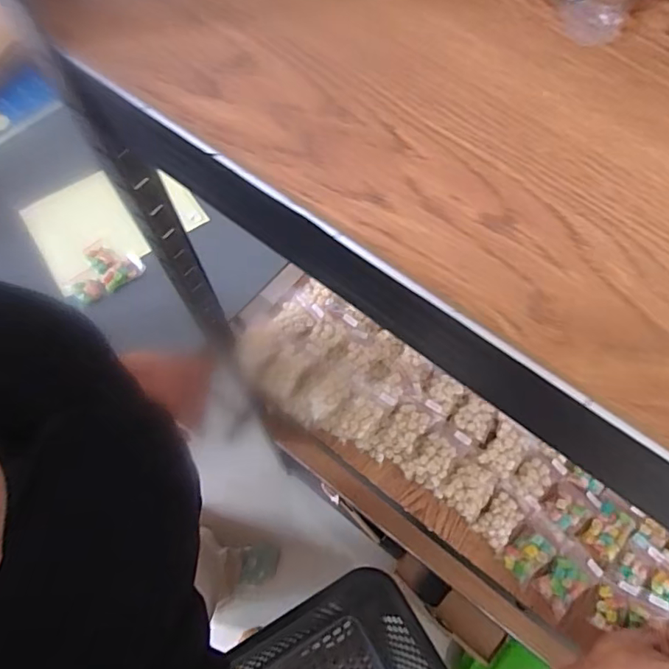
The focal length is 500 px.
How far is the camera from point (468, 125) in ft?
0.644

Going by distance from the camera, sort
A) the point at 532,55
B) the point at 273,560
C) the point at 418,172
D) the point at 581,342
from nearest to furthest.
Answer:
the point at 581,342 < the point at 418,172 < the point at 532,55 < the point at 273,560

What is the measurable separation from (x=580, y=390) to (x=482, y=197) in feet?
0.250

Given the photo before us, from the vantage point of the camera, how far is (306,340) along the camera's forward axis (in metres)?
0.602

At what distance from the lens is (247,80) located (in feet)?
0.674

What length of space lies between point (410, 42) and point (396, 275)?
0.366ft

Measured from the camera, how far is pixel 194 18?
22.0cm

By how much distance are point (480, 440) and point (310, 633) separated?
0.472 metres

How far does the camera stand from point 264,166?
0.623 feet

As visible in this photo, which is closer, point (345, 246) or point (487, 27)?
point (345, 246)

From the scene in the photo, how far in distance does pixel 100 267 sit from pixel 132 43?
1.548ft

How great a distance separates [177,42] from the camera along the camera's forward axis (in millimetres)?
214

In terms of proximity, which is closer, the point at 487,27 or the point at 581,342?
the point at 581,342

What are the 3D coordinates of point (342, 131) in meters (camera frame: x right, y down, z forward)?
(0.003, -0.079, 0.196)

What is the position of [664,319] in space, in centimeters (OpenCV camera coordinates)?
(10.9, -0.5, 16.4)

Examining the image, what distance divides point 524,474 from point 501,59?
1.531 feet

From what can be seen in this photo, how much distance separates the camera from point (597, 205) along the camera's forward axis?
7.14 inches

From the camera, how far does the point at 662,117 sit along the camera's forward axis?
197 mm

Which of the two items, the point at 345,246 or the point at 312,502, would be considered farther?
the point at 312,502

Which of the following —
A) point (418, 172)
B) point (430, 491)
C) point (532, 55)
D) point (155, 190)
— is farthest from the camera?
point (430, 491)

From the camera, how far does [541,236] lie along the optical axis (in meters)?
0.177

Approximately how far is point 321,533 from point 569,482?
2.744 ft

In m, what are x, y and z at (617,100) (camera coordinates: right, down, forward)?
(0.114, -0.094, 0.201)
